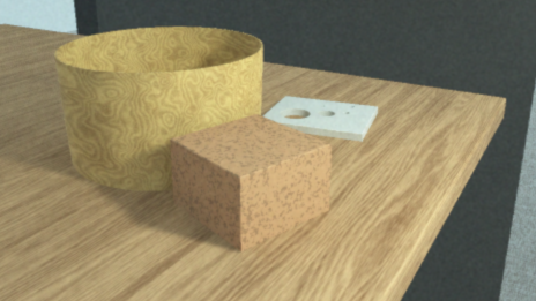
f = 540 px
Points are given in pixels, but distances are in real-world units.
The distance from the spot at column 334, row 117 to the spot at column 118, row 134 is 275 millimetres.
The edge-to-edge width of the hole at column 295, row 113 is 37 millimetres.
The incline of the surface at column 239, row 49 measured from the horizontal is 89 deg.
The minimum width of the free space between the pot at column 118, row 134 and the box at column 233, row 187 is 8 millimetres.
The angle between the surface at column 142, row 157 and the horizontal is 87 deg.
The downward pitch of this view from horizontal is 24 deg.
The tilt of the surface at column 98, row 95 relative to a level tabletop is 89 deg.
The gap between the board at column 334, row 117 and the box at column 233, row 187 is 115 millimetres.
